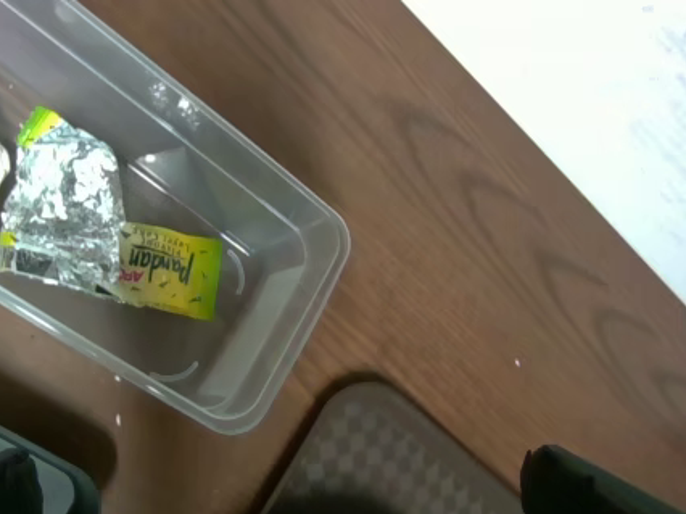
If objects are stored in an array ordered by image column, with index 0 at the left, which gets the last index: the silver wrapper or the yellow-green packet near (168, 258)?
the yellow-green packet
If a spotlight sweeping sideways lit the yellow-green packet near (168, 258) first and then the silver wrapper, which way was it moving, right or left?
left
